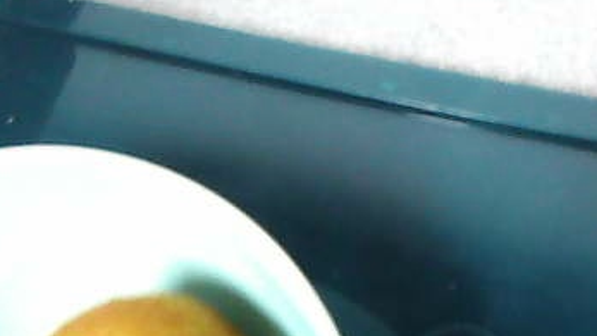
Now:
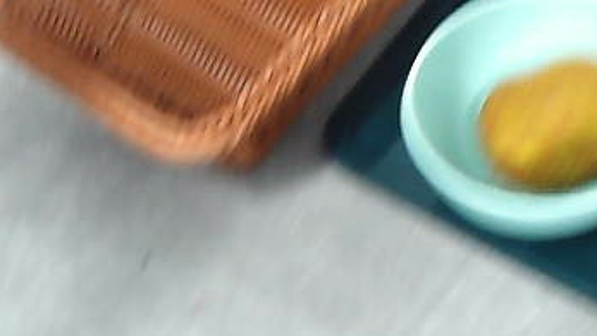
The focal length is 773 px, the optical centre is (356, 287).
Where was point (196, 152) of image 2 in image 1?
out of view
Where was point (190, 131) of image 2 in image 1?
out of view
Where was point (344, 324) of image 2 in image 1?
out of view
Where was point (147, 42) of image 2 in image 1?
out of view
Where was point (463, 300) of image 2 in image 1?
out of view
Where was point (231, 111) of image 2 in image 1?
out of view
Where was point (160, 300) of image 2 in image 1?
out of view
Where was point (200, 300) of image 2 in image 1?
out of view
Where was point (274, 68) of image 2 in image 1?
out of view
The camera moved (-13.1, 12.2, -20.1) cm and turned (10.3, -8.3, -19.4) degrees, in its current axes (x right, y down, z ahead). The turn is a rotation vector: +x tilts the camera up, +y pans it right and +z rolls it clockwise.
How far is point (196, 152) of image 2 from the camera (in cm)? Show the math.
Same point in image 1: out of view, so can't triangulate
Depth: about 35.1 cm
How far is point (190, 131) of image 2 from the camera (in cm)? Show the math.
Same point in image 1: out of view, so can't triangulate
Depth: about 35.3 cm
